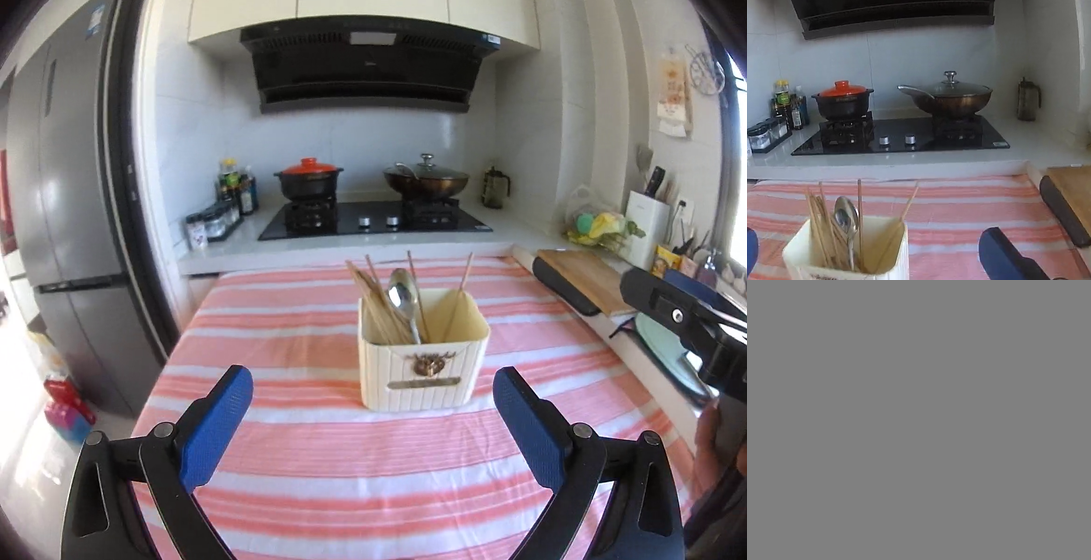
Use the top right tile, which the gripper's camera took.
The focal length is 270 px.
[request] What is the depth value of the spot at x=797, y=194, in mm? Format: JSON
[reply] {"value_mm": 692}
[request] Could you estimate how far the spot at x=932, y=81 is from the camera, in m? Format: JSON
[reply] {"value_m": 1.252}
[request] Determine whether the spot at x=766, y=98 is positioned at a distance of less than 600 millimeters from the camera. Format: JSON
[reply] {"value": false}
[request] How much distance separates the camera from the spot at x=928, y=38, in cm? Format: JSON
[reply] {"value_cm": 119.3}
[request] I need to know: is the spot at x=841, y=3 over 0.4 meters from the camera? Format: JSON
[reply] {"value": true}
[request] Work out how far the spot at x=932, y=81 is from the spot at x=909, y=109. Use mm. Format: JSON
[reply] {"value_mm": 175}
